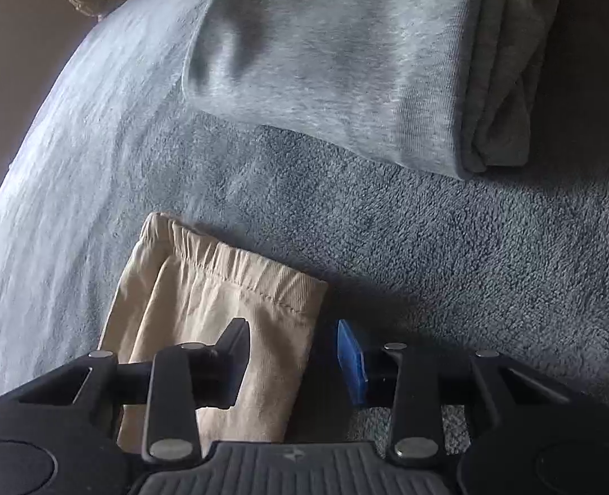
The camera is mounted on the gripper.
how far away is point x=335, y=149 from the camera in this shot
Measure in millimetres. Just the number. Answer: 216
Point x=596, y=226: less than 50 mm from camera? Answer yes or no. Answer: no
What's the camera depth reading for point x=554, y=241, in millimetres? Just the number. Answer: 137
Quick one: depth of point x=64, y=125, in millimetres? Just the number. Answer: 575
How far would I have to move to get from point x=335, y=149 to point x=546, y=7 in a straight line, in millimetres? Just the number. Answer: 131
Is point x=246, y=95 further away from the camera than point x=308, y=289? Answer yes or no. Answer: yes
